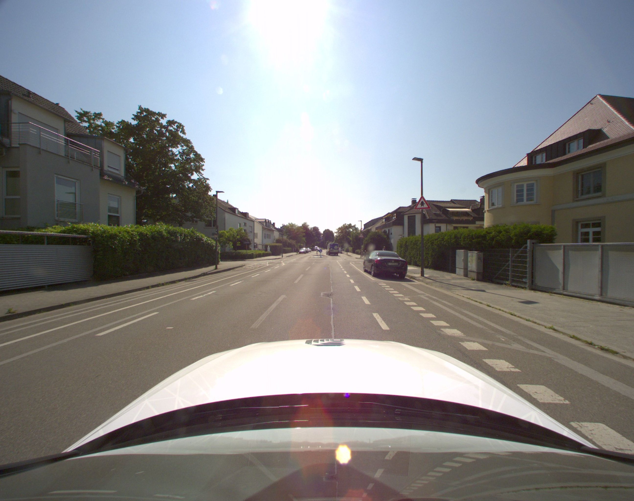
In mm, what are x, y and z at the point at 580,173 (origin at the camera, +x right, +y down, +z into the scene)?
(16598, -4784, 15193)

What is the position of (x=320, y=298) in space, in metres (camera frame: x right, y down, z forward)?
(-0.02, 1.44, 7.07)

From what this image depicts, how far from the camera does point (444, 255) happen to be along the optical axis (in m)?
16.3

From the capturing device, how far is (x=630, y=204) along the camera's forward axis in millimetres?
12851

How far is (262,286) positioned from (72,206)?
12557 millimetres

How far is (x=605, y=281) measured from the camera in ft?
21.9

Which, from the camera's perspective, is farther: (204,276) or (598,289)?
(204,276)

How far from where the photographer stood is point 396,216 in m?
45.5

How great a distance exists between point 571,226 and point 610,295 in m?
12.7

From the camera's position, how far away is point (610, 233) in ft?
44.8

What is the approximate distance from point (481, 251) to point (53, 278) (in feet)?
59.9

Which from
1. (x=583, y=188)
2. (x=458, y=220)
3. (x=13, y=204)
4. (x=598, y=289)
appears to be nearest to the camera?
(x=598, y=289)

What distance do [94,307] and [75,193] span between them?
11185 mm

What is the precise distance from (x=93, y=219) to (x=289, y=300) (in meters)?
14.9

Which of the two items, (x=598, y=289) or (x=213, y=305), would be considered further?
(x=598, y=289)

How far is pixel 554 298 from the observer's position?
7.18 m

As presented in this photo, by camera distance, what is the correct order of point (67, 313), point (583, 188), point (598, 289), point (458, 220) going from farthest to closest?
point (458, 220), point (583, 188), point (598, 289), point (67, 313)

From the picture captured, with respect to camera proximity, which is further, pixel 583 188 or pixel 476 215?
pixel 476 215

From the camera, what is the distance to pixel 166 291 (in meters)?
8.67

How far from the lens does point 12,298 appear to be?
277 inches

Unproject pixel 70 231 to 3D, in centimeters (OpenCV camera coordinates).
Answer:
(-1133, -77, 1072)

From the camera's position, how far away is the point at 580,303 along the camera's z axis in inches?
253

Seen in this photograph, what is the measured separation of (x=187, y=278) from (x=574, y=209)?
24.3 meters
